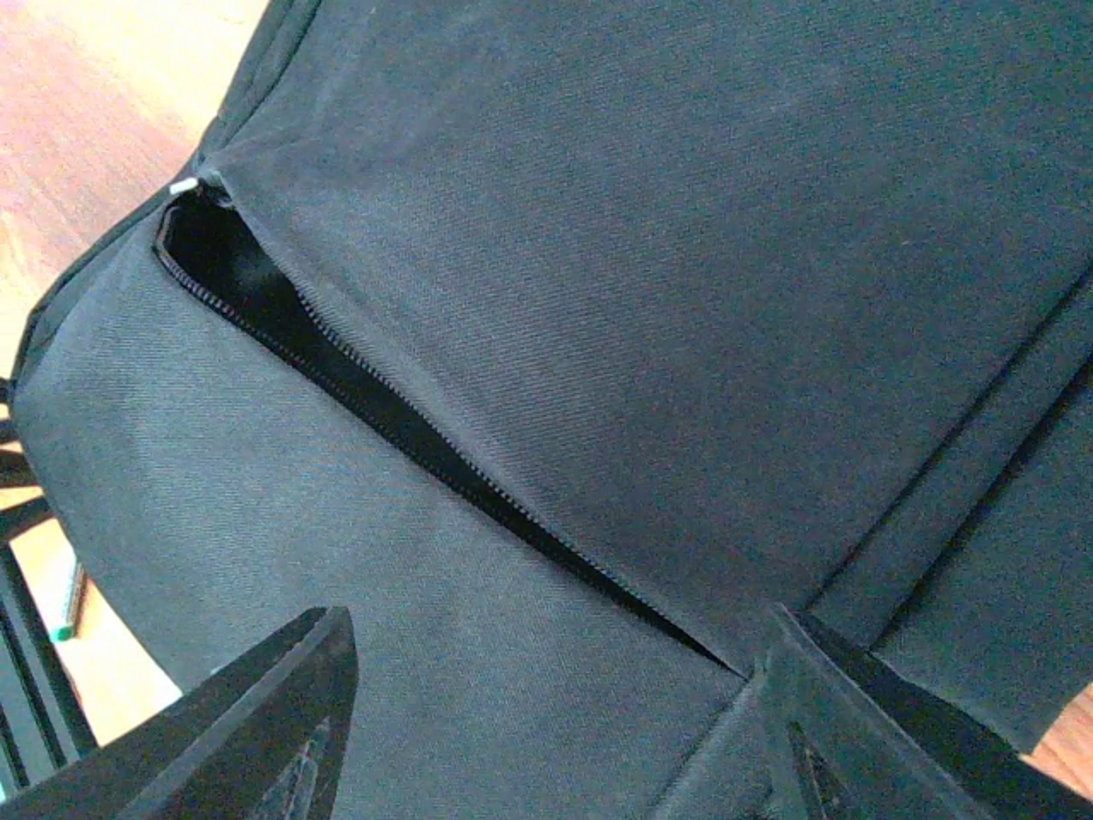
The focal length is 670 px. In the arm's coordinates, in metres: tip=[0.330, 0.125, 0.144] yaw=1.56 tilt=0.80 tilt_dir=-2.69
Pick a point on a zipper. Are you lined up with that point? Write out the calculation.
Zipper: pixel (270, 311)
Where the gripper would land, going straight down: (648, 627)
Error right in the image: about -0.089 m
Error up in the image: about 0.073 m
Image right, in the arm's axes = (cos(yaw), sin(yaw)) = (cos(1.56), sin(1.56)) = (0.011, 1.000)
Image up, in the arm's axes = (-sin(yaw), cos(yaw)) = (-1.000, 0.011)
Move = error right * image right + error up * image up = -0.089 * (0.011, 1.000) + 0.073 * (-1.000, 0.011) = (-0.074, -0.088) m
Goal = tip + move = (0.330, 0.125) + (-0.074, -0.088) = (0.256, 0.037) m
Length of the move = sqrt((-0.074)^2 + (-0.088)^2) = 0.115 m
Lined up (within 0.02 m)? 0.115 >= 0.02, so no
